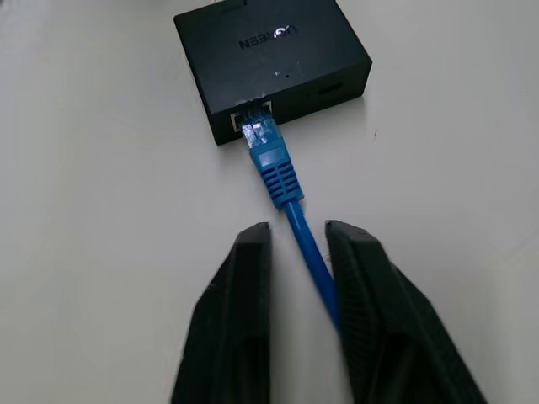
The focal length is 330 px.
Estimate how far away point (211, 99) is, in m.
0.10
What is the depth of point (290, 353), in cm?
9.1
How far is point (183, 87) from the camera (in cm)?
12.5
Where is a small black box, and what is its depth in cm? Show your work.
Location: (290, 56)
Endpoints: (195, 81), (351, 28)
Size in pixels = √((351 - 195)² + (81 - 28)²) = 165 px
Actual size ≈ 5.4 cm
Distance from the camera = focal length × actual size / size in pixels = 330 × 5.4 / 165 = 10.8 cm
